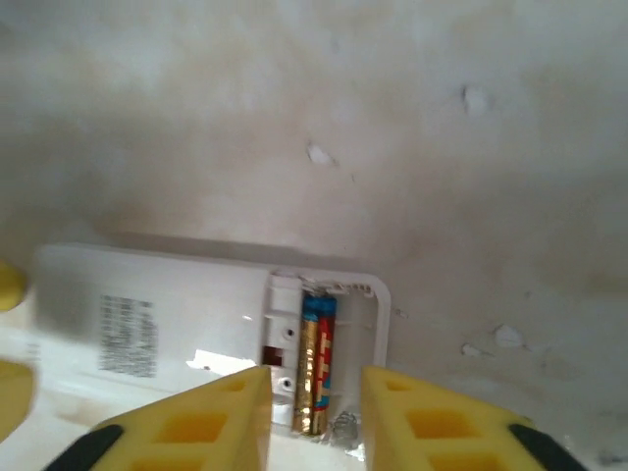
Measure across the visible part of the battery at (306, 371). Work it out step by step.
Actual size ≈ 3.8 cm
Opposite edges: (301, 433), (312, 310)
Size in pixels = √((312 - 301)² + (433 - 310)²) = 123 px
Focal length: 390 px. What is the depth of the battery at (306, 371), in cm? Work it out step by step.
Depth = focal length · actual size / size in pixels = 390 · 3.8 / 123 = 12.0 cm
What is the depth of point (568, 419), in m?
0.112
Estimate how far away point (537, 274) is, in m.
0.114
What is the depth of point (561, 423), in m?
0.112
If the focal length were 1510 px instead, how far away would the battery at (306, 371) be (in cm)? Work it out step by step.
Depth = focal length · actual size / size in pixels = 1510 · 3.8 / 123 = 46.7 cm
